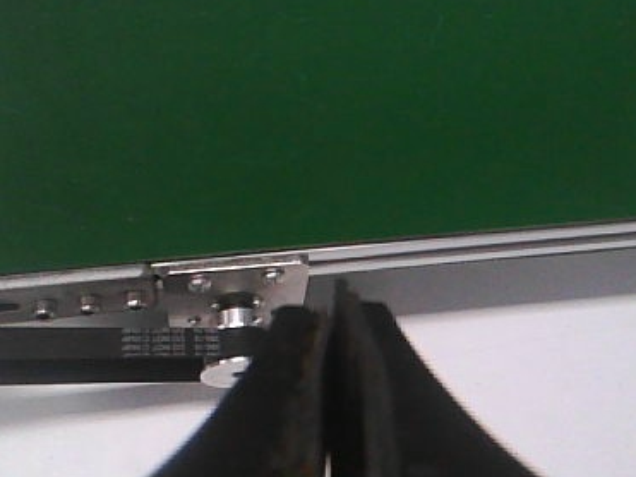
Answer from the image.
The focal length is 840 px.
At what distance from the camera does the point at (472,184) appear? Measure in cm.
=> 29.5 cm
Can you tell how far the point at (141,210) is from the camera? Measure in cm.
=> 28.5 cm
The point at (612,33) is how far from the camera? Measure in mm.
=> 328 mm
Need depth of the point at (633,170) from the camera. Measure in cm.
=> 30.0 cm
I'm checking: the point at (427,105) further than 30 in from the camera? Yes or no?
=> no
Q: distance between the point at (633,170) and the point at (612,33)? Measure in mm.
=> 64 mm
